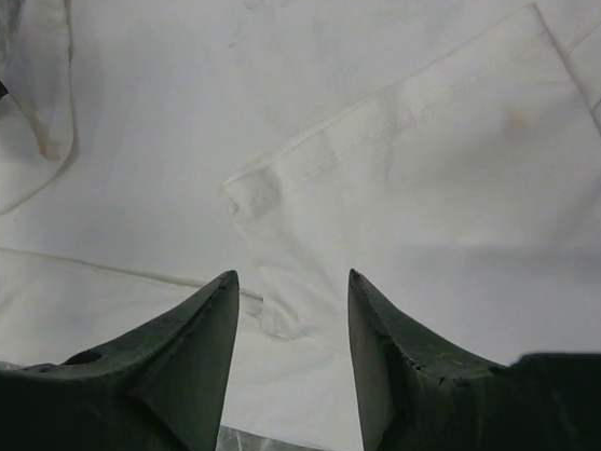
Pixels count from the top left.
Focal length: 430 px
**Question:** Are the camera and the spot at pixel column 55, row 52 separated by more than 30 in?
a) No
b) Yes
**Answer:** a

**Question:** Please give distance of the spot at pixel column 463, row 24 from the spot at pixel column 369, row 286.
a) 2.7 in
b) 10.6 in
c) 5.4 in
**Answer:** c

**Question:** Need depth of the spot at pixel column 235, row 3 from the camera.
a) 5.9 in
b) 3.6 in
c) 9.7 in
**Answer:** c

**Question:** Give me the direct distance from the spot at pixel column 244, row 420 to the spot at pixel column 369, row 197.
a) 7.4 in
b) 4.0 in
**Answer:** a

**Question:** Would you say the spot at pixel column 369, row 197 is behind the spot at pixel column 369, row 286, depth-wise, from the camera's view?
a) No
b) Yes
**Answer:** b

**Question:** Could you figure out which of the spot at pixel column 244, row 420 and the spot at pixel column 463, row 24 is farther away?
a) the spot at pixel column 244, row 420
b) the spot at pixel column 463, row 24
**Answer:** a

